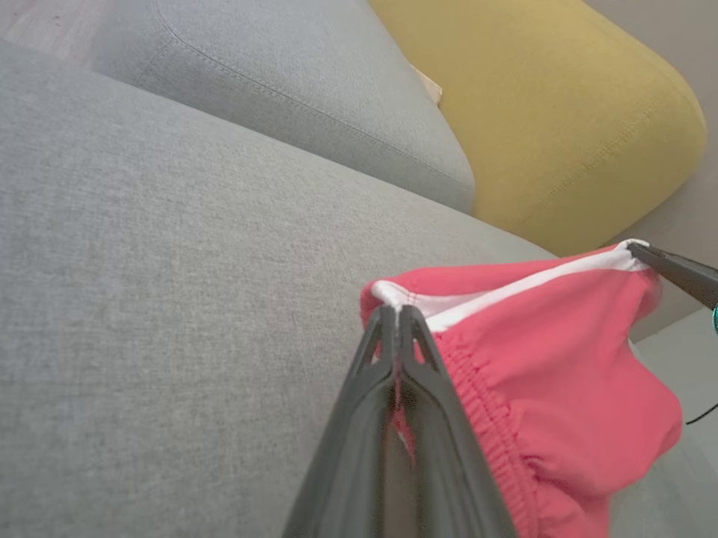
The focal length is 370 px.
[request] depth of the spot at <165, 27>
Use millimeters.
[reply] 381 mm.
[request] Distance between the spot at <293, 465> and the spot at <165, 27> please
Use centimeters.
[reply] 43.6 cm.
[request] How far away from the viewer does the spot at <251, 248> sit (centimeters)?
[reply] 17.9 cm.
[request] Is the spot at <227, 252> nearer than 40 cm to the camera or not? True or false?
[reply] True.
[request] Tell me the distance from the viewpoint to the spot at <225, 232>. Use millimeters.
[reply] 176 mm.
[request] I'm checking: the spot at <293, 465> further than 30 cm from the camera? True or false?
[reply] False.
